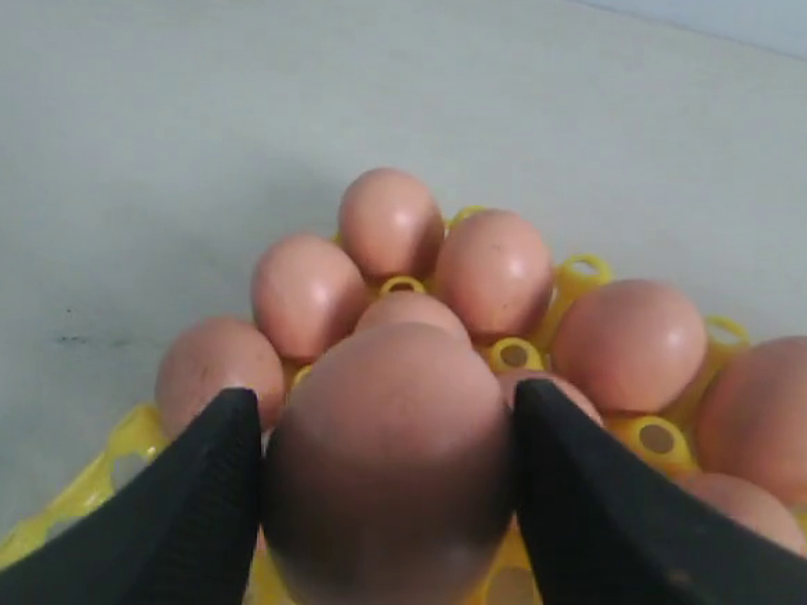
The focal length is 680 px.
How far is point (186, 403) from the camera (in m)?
0.215
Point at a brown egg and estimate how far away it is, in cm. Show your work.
Pixel: (388, 462)
Opposite edges: (265, 464), (509, 464)
Size in pixels = 509 - 265 = 244 px
Actual size ~ 3.9 cm
Depth = focal length * actual size / size in pixels = 680 * 3.9 / 244 = 10.9 cm
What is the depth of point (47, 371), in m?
0.312
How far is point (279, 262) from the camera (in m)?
0.240
